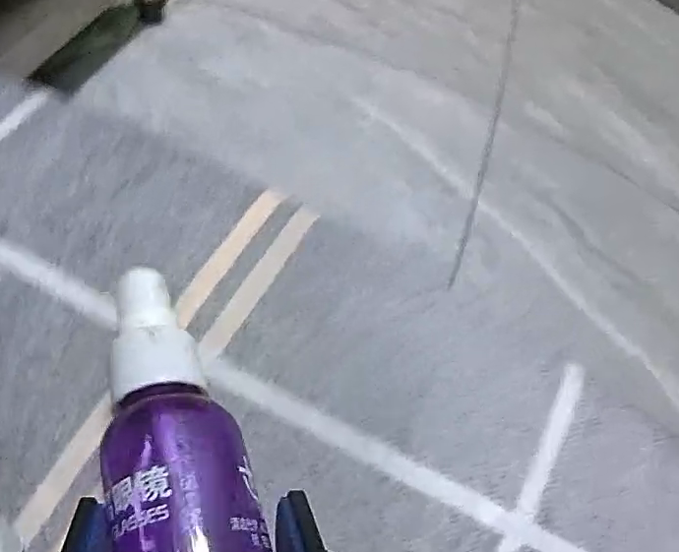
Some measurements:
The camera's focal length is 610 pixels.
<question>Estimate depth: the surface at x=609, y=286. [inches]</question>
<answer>The depth is 22.7 inches.</answer>
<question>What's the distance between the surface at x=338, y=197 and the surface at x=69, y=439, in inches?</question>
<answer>roughly 16.5 inches</answer>
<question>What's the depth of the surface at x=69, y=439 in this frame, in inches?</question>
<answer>That's 6.5 inches.</answer>
